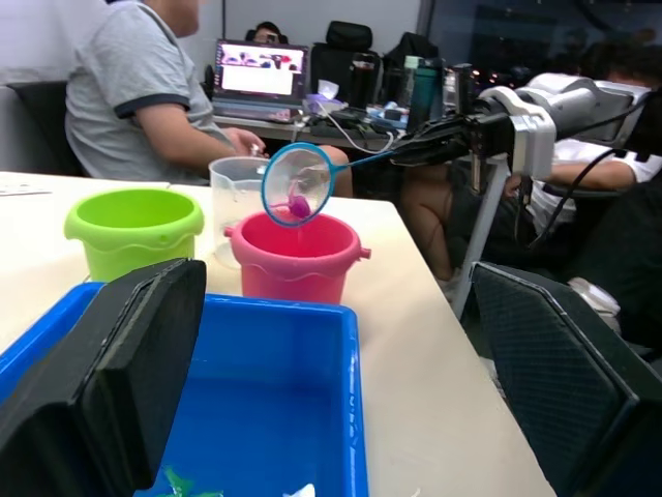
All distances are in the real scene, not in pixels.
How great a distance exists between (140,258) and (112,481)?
335 mm

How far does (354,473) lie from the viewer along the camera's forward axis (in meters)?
0.19

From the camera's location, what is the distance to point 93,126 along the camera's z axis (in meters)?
0.91

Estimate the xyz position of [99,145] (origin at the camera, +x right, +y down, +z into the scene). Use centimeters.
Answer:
(-51.0, -23.3, 92.3)

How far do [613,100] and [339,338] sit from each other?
32.1cm

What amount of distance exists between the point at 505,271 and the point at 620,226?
100.3cm

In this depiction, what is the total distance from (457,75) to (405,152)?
0.09m

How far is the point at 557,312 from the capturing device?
0.228ft

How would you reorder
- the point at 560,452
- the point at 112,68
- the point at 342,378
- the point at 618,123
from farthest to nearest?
1. the point at 112,68
2. the point at 618,123
3. the point at 342,378
4. the point at 560,452

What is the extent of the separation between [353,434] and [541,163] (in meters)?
0.28

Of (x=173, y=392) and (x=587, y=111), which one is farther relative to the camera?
(x=587, y=111)

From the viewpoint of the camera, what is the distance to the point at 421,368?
37.9 centimetres

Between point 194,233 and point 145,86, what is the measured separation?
625 mm

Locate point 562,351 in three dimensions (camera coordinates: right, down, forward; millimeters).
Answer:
(40, 18, 67)

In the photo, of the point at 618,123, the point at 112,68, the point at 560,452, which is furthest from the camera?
the point at 112,68

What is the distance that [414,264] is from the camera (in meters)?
0.56

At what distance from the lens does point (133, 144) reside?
0.94m

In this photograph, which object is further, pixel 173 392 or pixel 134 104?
pixel 134 104

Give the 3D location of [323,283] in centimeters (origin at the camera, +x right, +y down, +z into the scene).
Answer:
(0.0, 3.0, 34.3)

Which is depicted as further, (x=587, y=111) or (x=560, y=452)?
(x=587, y=111)

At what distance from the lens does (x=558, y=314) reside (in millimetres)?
69

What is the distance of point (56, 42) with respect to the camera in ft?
3.12

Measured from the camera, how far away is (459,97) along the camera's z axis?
1.219 feet
